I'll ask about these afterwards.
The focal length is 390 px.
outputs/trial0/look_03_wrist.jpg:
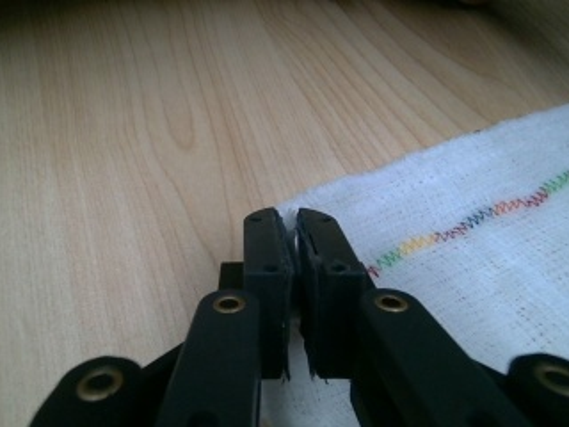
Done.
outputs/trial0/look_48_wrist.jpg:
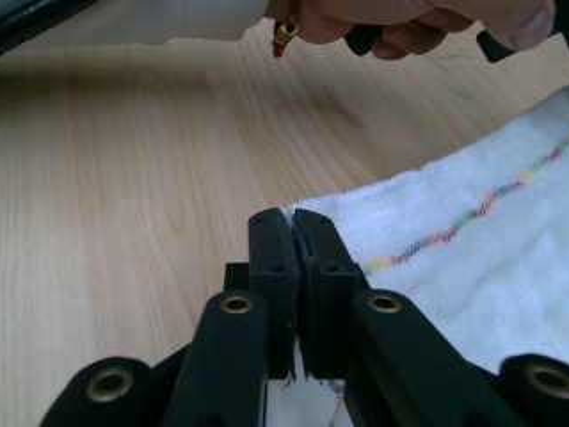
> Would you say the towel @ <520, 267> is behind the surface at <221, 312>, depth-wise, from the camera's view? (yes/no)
yes
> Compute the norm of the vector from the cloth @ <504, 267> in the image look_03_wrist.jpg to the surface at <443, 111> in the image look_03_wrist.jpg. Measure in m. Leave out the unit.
0.064
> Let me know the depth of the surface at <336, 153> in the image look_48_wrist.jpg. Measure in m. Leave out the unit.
0.235
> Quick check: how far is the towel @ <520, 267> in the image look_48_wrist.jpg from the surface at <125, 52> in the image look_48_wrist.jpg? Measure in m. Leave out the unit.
0.262
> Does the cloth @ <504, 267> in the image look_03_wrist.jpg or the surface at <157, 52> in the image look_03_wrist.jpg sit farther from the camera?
surface at <157, 52> in the image look_03_wrist.jpg
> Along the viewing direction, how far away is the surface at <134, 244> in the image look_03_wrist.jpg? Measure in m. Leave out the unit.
0.112
